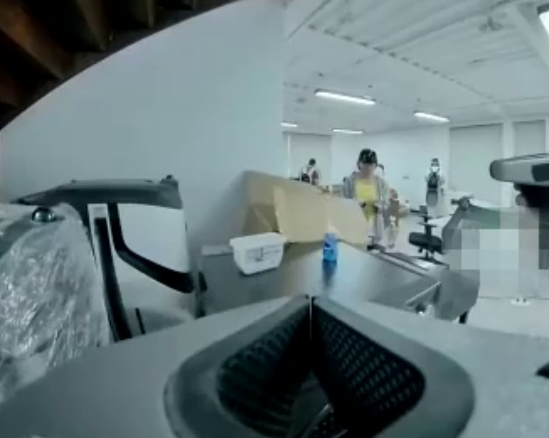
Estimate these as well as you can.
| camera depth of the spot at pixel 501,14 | 105.9 centimetres |
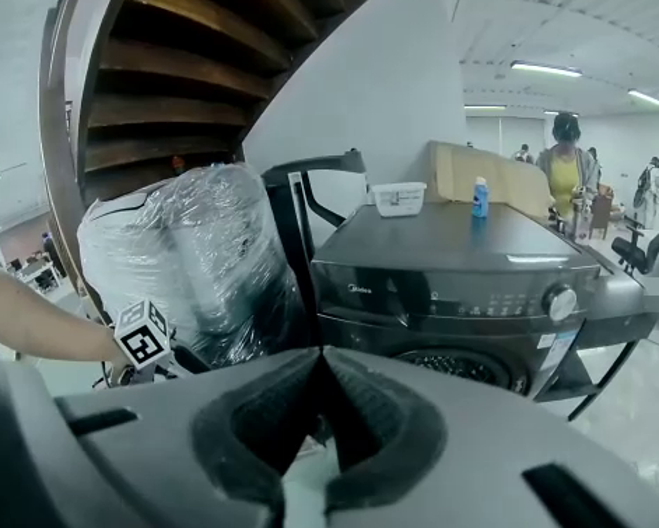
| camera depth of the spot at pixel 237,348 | 54.6 centimetres |
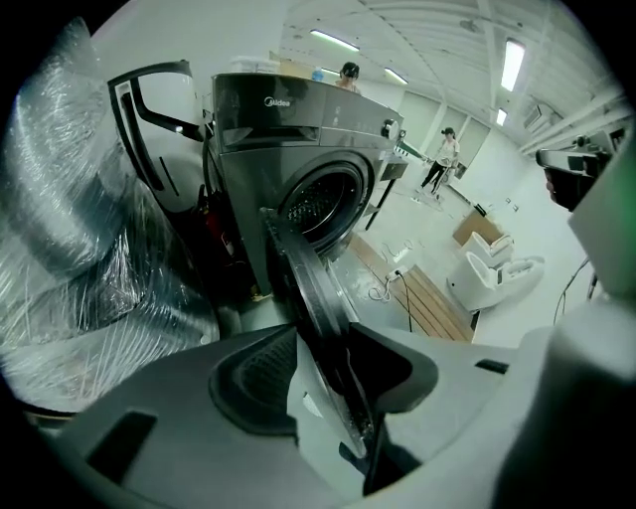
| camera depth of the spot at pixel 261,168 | 27.1 centimetres |
